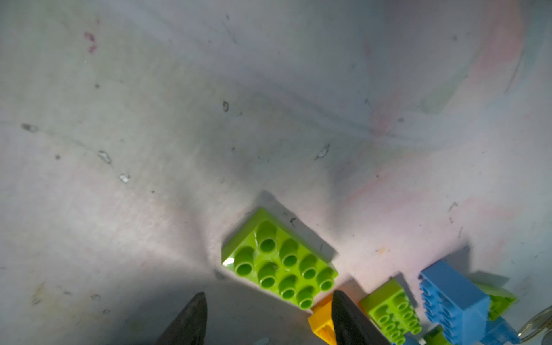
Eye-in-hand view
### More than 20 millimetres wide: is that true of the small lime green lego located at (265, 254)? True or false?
true

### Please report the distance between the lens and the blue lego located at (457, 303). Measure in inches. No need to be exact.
5 inches, roughly.

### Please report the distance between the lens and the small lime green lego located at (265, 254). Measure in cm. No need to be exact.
9 centimetres, roughly.

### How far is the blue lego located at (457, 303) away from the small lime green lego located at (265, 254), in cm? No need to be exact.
The distance is about 14 centimetres.

